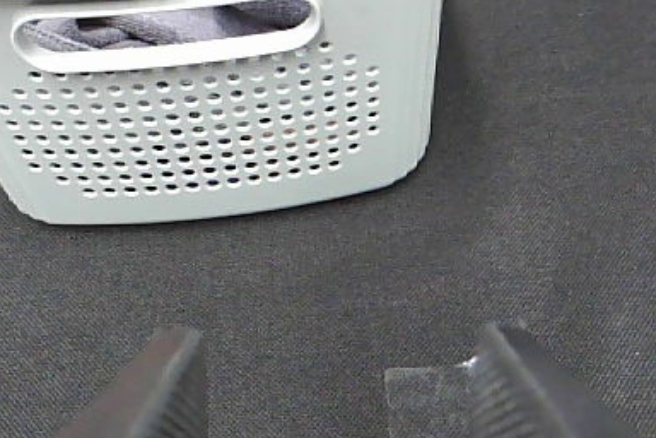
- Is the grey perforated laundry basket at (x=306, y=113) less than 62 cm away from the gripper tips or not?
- yes
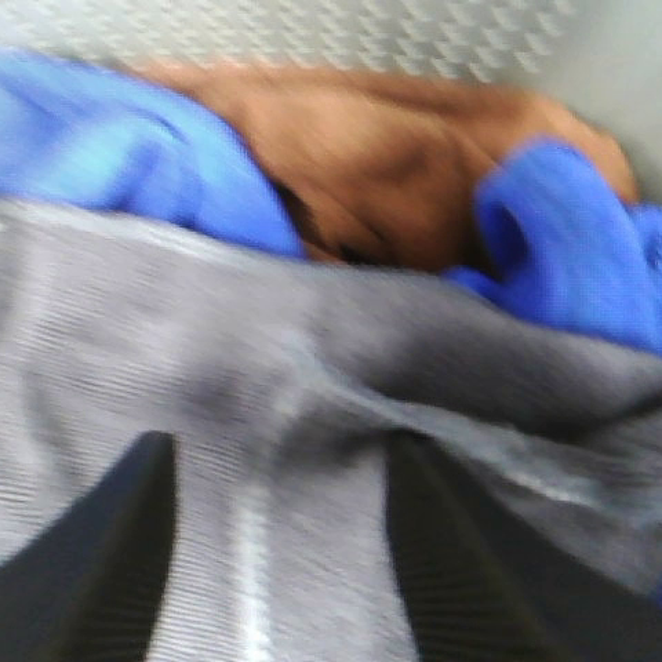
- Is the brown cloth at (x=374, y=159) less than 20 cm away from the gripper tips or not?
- yes
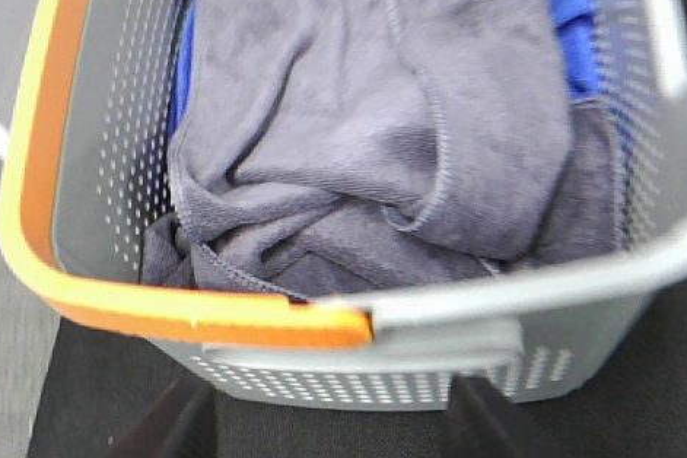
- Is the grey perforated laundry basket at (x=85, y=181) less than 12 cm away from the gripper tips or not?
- no
